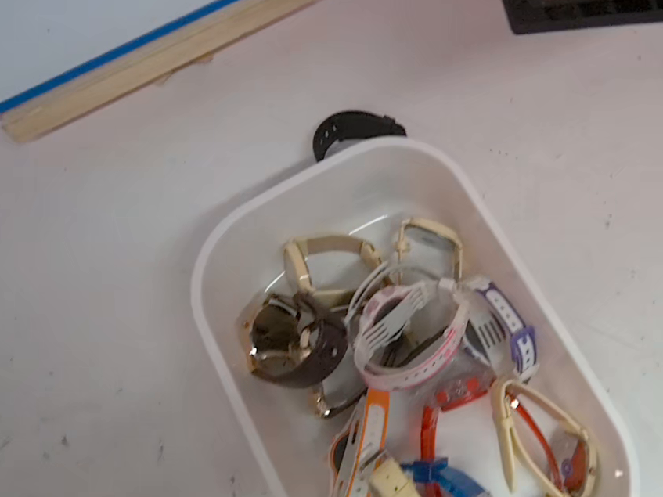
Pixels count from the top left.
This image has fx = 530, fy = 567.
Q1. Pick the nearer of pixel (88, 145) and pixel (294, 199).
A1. pixel (294, 199)

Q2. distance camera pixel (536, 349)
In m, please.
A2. 0.280

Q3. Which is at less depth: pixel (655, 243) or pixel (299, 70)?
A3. pixel (655, 243)

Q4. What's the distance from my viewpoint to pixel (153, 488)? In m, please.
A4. 0.326

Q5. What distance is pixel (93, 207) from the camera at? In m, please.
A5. 0.402

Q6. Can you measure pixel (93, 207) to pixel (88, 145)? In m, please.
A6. 0.047

